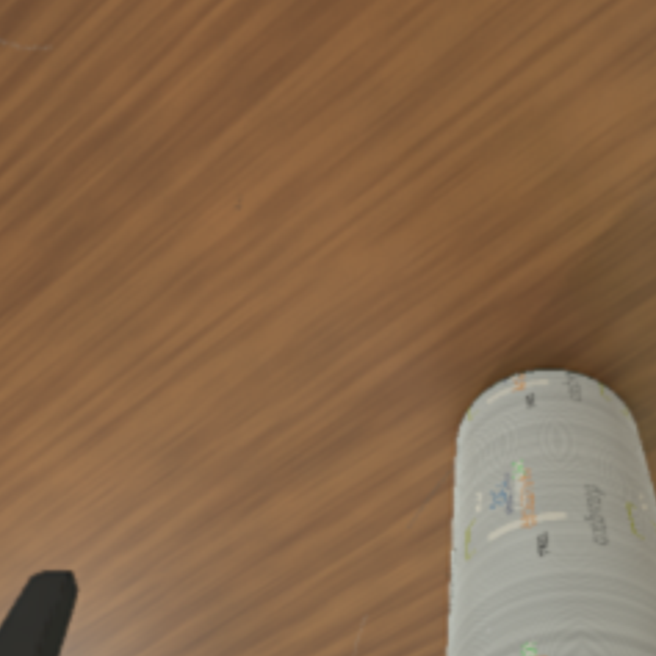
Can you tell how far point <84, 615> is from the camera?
around 33.9 centimeters
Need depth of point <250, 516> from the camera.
around 31.1 centimeters
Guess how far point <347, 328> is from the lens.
around 27.7 centimeters
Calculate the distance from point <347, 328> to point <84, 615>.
around 14.5 centimeters
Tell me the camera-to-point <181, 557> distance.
around 32.3 centimeters
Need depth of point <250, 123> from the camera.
around 25.5 centimeters
